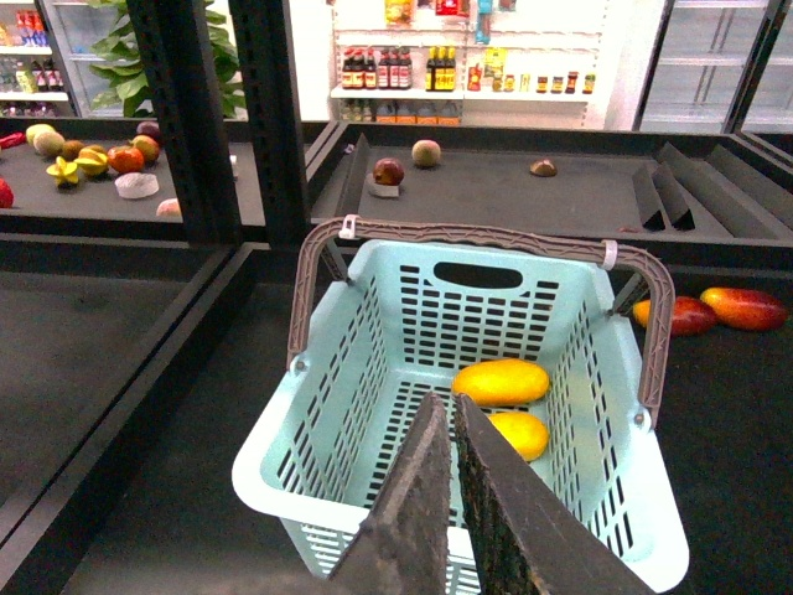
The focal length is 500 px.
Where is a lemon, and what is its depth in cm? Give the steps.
Pixel: (519, 434)
Endpoints: (507, 412), (543, 452)
Size in the image = sqrt((543 - 507)^2 + (452 - 412)^2) = 54 px
Actual size: about 5.8 cm
Distance from the camera = focal length * actual size / size in the image = 500 * 5.8 / 54 = 53.7 cm
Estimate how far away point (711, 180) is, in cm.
119.4
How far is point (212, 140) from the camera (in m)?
0.817
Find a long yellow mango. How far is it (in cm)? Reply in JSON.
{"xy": [498, 383], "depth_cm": 59.8}
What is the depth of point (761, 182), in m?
1.195
